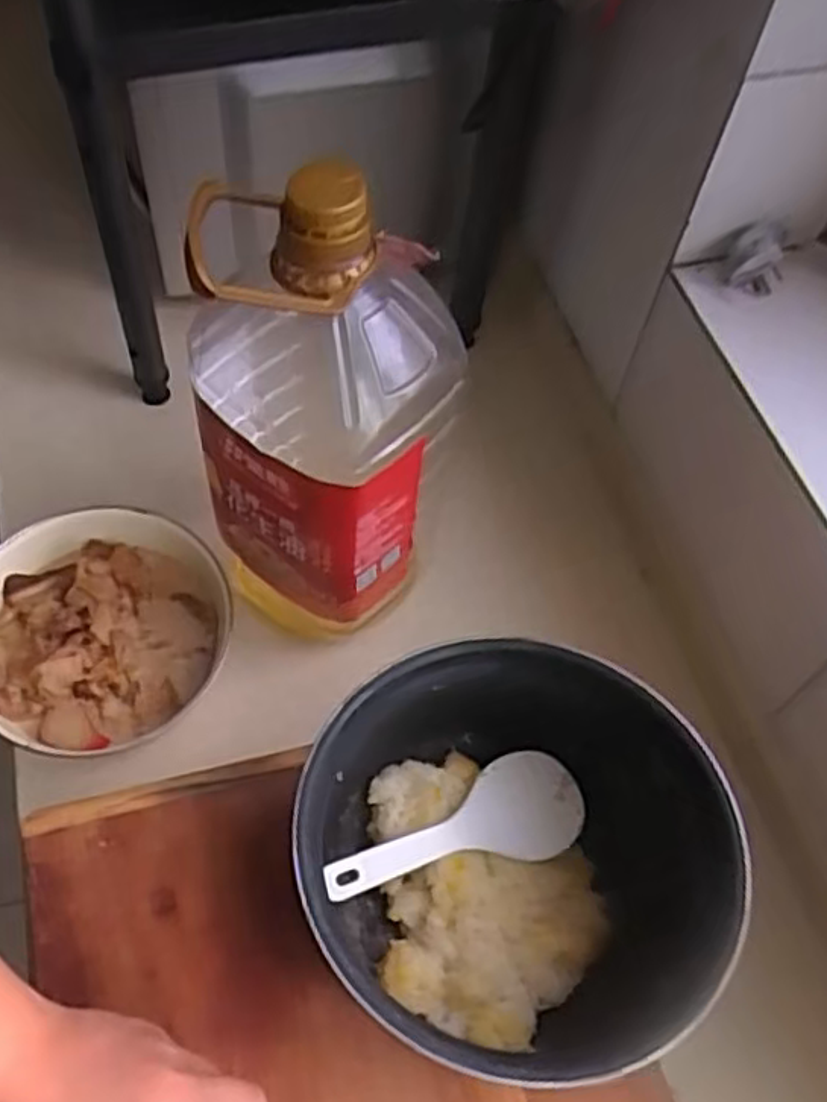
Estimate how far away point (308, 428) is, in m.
0.535
